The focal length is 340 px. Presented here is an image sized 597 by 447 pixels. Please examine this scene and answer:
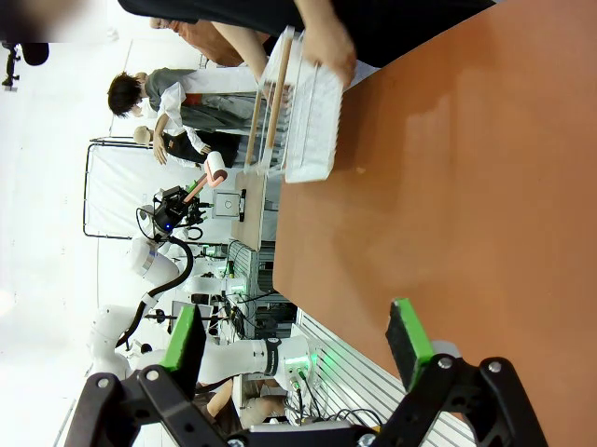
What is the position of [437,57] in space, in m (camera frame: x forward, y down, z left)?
(0.513, -0.309, -0.248)

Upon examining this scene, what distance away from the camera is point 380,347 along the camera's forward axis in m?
0.619

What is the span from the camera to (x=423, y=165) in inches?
21.75

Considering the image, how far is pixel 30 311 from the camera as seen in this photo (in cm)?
258.7

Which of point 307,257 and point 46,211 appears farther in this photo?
point 46,211

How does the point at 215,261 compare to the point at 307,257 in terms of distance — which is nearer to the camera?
the point at 307,257

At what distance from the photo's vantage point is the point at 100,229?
2856mm

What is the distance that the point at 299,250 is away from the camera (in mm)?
1124

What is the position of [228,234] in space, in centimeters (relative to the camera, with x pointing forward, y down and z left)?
(320.1, 3.9, 68.4)

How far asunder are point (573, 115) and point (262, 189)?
2.089 meters

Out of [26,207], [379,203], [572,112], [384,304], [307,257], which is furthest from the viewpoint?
[26,207]

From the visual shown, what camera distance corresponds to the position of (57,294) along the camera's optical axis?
2699 millimetres

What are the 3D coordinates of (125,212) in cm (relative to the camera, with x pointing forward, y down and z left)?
(293.7, -16.6, 166.0)

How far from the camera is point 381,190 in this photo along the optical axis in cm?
67.3

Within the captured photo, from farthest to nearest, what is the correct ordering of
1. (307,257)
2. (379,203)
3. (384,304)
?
(307,257)
(379,203)
(384,304)

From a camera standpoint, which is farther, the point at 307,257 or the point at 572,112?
the point at 307,257

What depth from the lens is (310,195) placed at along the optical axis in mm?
1080

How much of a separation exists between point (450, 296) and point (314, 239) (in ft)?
1.904

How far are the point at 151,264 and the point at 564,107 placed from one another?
1044mm

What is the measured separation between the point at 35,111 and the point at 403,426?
390.0 cm

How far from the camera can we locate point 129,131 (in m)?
2.909

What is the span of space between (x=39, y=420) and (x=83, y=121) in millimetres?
2916

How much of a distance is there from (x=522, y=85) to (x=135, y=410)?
0.499 m
